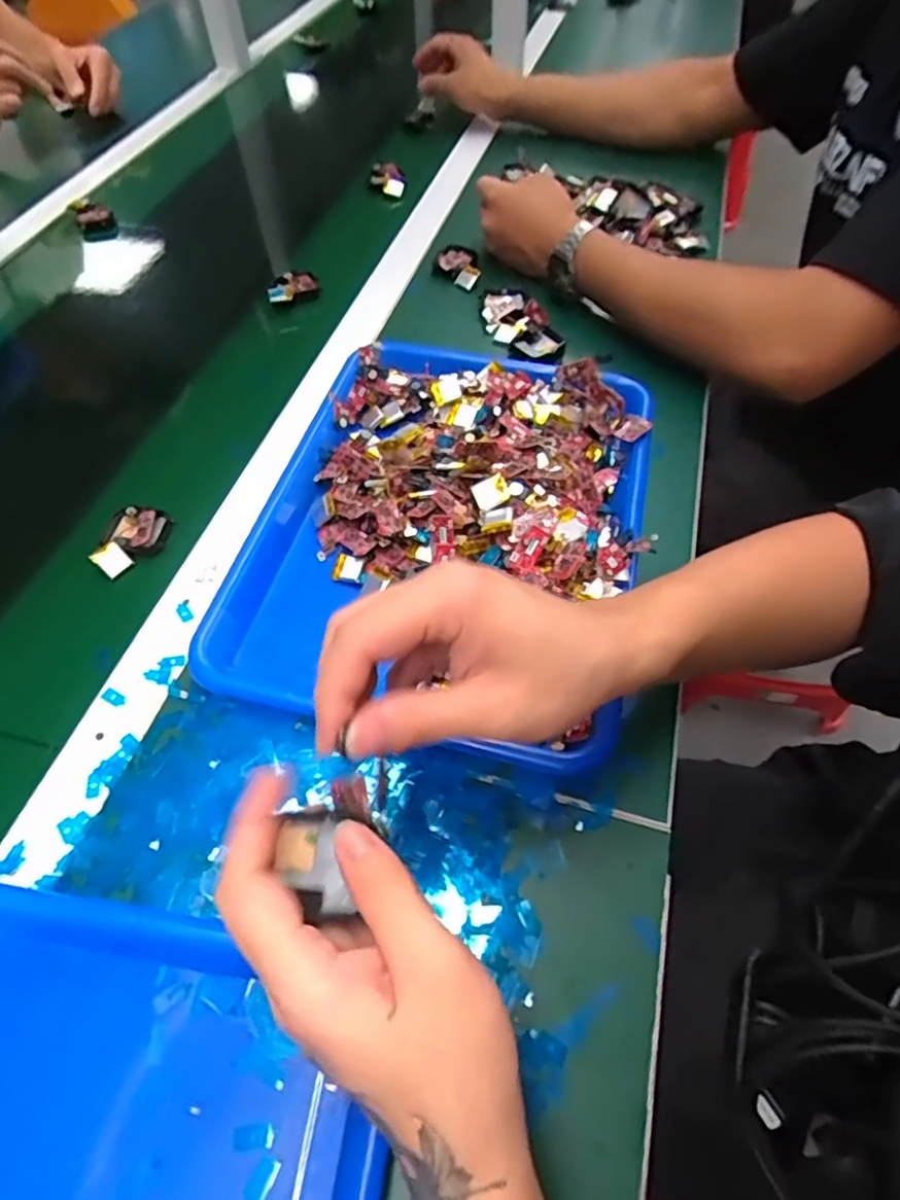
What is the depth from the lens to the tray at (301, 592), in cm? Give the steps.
Opposite edges: (196, 627), (619, 729)
Real size across the line of sight ~ 29.8 cm
Size in pixels = sqrt((619 - 196)**2 + (729 - 627)**2) = 435 px
Focal length ~ 630 px
Depth = focal length * real size / size in pixels = 630 * 29.8 / 435 = 43.2 cm
